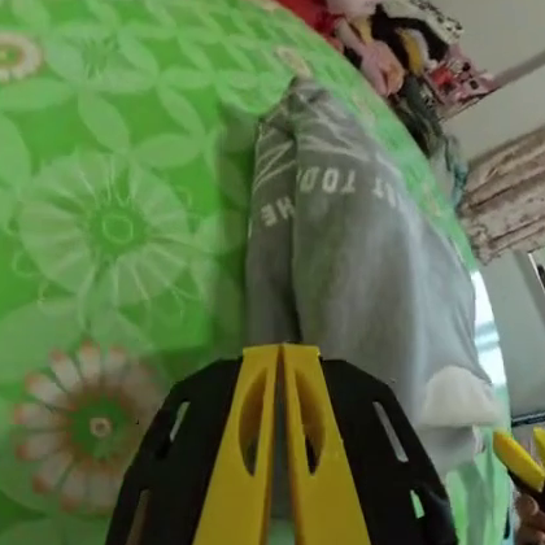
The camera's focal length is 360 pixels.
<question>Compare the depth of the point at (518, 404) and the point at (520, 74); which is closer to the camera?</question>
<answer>the point at (520, 74)</answer>
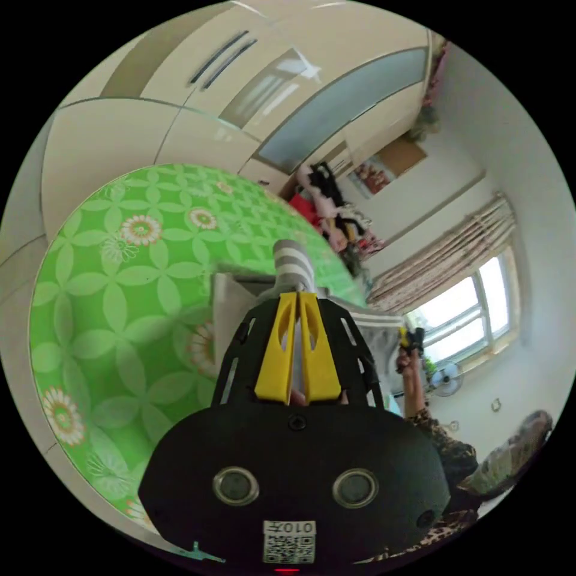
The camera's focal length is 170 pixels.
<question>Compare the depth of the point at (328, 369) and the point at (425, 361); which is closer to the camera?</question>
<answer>the point at (328, 369)</answer>
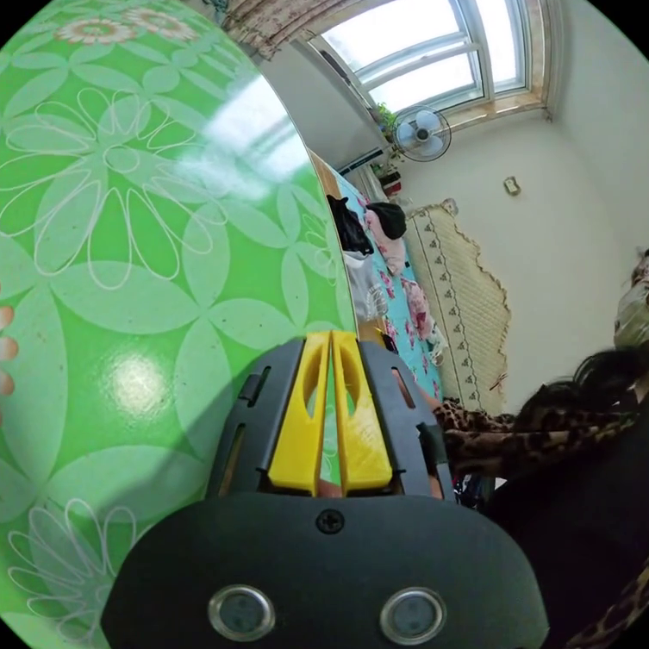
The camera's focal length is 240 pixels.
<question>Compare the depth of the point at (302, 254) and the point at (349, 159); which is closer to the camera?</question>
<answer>the point at (302, 254)</answer>
